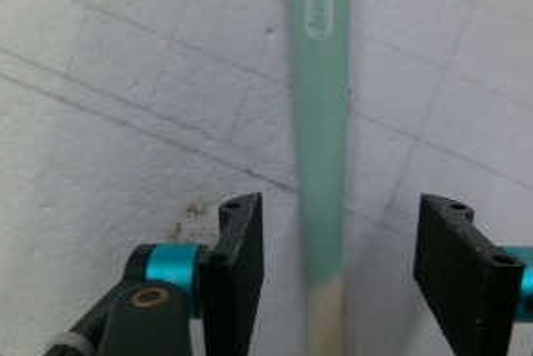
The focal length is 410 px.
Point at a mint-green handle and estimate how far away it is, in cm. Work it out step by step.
Position in the image: (318, 8)
Edge pixels: (296, 132), (345, 132)
Size in the image = 345 − 296 = 49 px
True size ≈ 1.3 cm
Distance = focal length × true size ÷ size in the image = 410 × 1.3 ÷ 49 = 10.9 cm
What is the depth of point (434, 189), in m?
0.11
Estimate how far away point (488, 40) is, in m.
0.11
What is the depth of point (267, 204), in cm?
11.3
